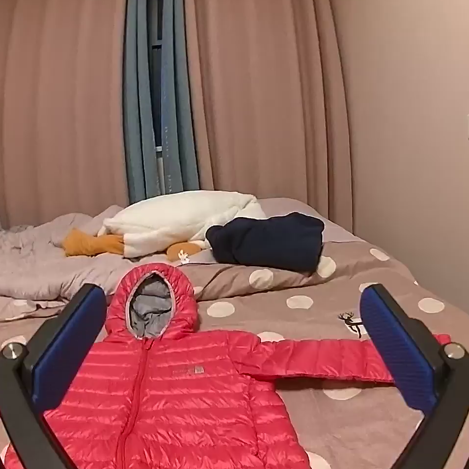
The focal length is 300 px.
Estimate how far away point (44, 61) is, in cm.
130.2
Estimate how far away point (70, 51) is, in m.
1.327
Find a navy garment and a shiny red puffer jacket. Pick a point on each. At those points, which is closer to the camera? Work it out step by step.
Navy garment: at (288, 241), depth: about 80.2 cm
Shiny red puffer jacket: at (171, 419), depth: about 31.9 cm
Depths: 31.9 < 80.2
Closer: shiny red puffer jacket
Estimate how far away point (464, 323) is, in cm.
46.0
